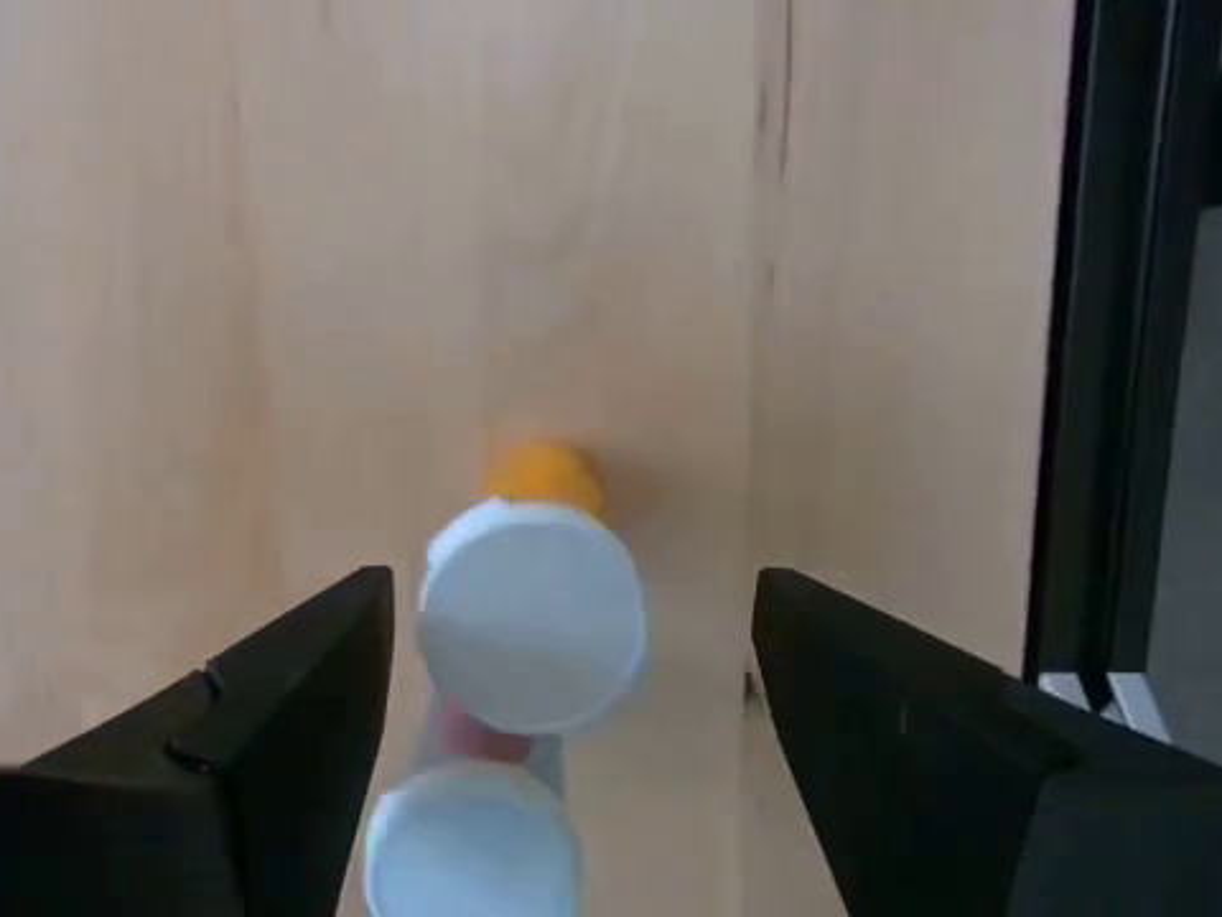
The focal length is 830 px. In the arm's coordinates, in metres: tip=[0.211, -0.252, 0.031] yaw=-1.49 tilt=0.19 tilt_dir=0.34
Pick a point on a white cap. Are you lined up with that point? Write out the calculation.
White cap: pixel (535, 594)
Going straight down, the gripper lands at: (590, 608)
Offset right in the image ≈ -0.007 m
Offset up in the image ≈ 0.007 m
Image right, in the arm's axes = (cos(yaw), sin(yaw)) = (cos(-1.49), sin(-1.49)) = (0.081, -0.997)
Image up, in the arm's axes = (-sin(yaw), cos(yaw)) = (0.997, 0.081)
Move = offset right * image right + offset up * image up = -0.007 * (0.081, -0.997) + 0.007 * (0.997, 0.081) = (0.006, 0.008) m
New position = tip + move = (0.211, -0.252) + (0.006, 0.008) = (0.217, -0.244) m
Length of the move = sqrt(0.006^2 + 0.008^2) = 0.010 m
Lined up (within 0.02 m)? 0.010 < 0.02, so yes
